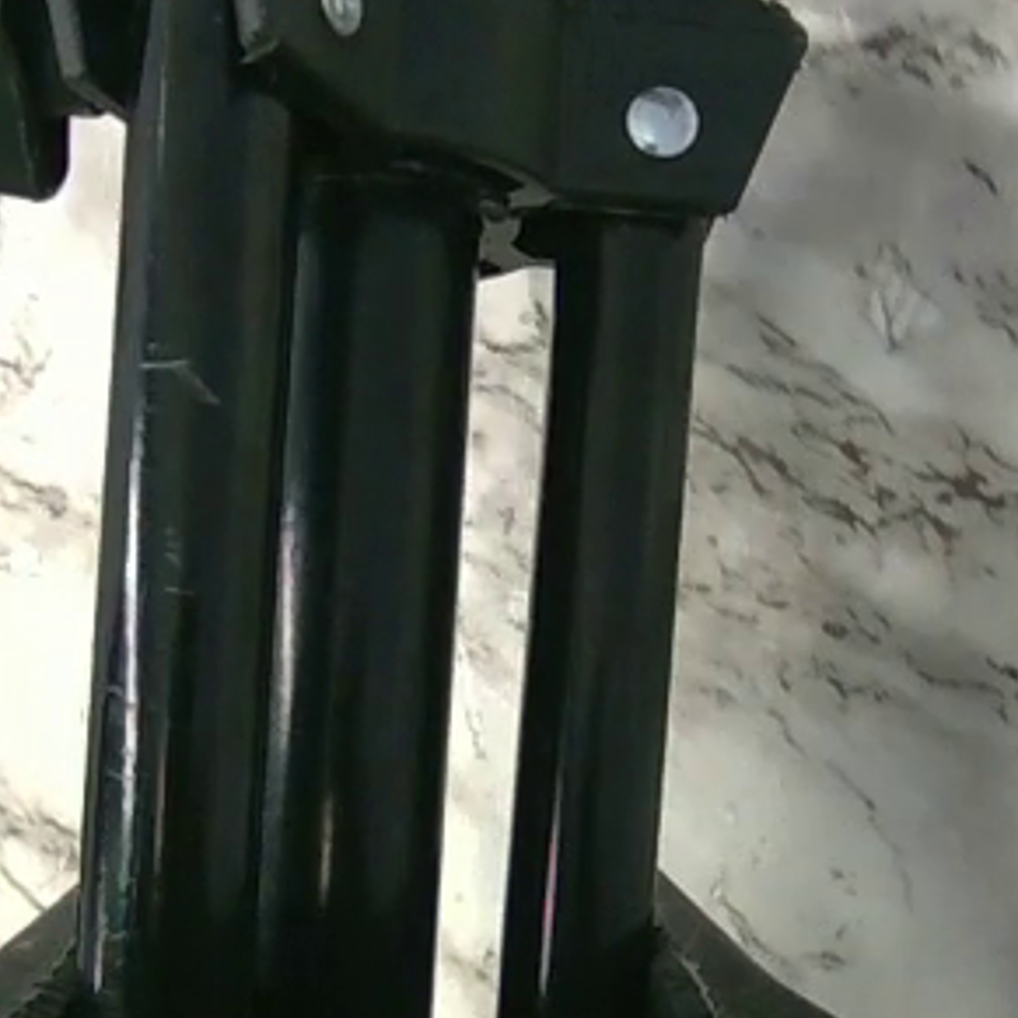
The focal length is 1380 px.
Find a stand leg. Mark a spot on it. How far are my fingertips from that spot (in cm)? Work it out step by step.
Where the fingertips would meet: pixel (401, 893), depth ≈ 14.9 cm
Stand leg: pixel (627, 292), depth ≈ 11.1 cm
Ahead = object depth - fingertip depth = 11.1 - 14.9 = -3.8 cm
Right of the fingertips ≈ 2.0 cm
Down from the fingertips ≈ -5.4 cm
Straight-line distance = √(ahead² + right² + down²) = √((-3.8)² + 2.0² + (-5.4)²) = 6.9 cm
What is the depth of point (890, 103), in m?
0.152
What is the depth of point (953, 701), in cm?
15.9
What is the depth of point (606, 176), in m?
0.108
